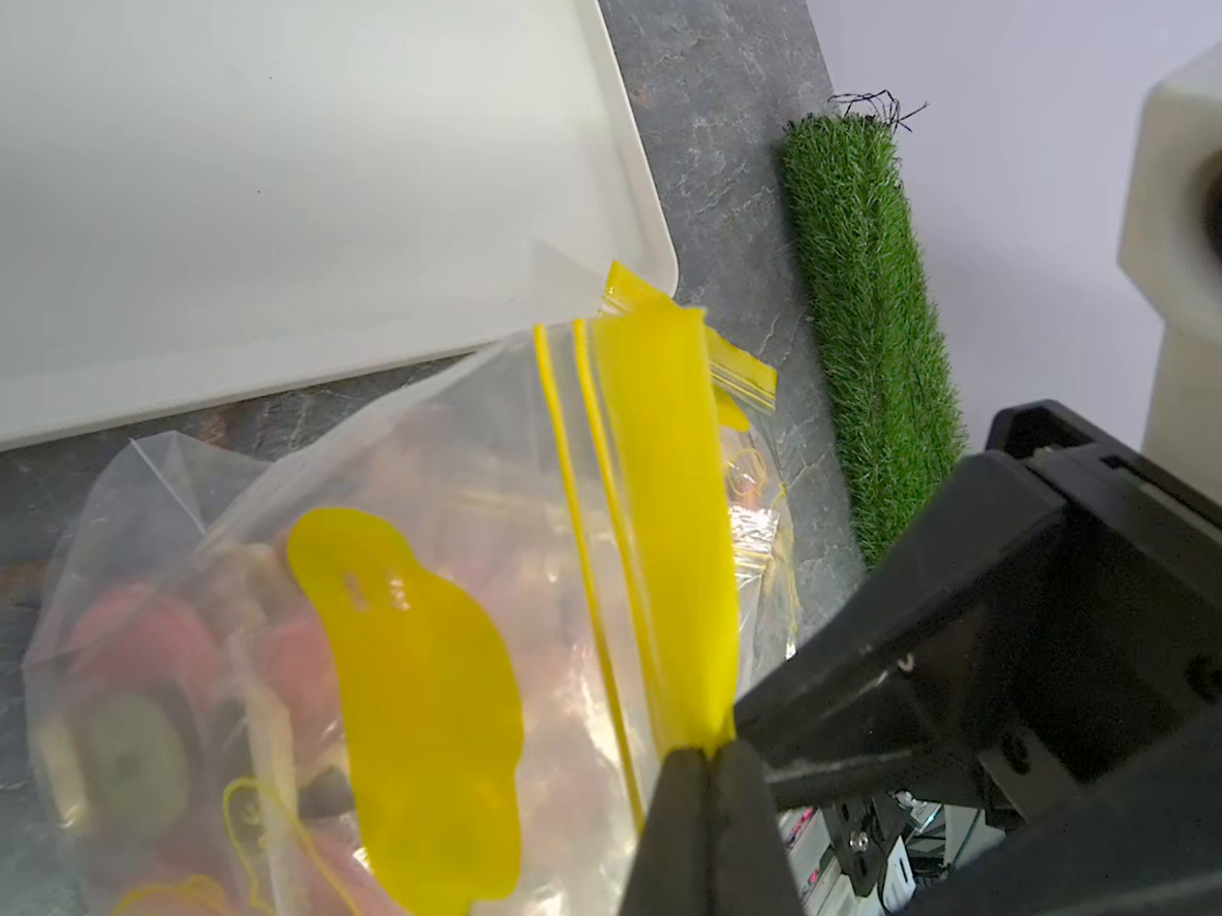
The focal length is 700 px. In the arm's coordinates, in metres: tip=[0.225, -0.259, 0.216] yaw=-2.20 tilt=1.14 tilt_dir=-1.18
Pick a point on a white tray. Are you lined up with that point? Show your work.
White tray: pixel (164, 106)
Where the gripper would land if it went straight down: (216, 753)
Gap right in the picture: about -0.066 m
Gap up in the picture: about 0.187 m
Picture right, in the arm's axes = (cos(yaw), sin(yaw)) = (cos(-2.20), sin(-2.20)) = (-0.589, -0.808)
Picture up, in the arm's axes = (-sin(yaw), cos(yaw)) = (0.808, -0.589)
Move = gap right * picture right + gap up * picture up = -0.066 * (-0.589, -0.808) + 0.187 * (0.808, -0.589) = (0.190, -0.057) m
New position = tip + move = (0.225, -0.259) + (0.190, -0.057) = (0.415, -0.316) m
Distance to move = sqrt(0.190^2 + (-0.057)^2) = 0.198 m
Lined up (within 0.02 m)? 0.198 >= 0.02, so no
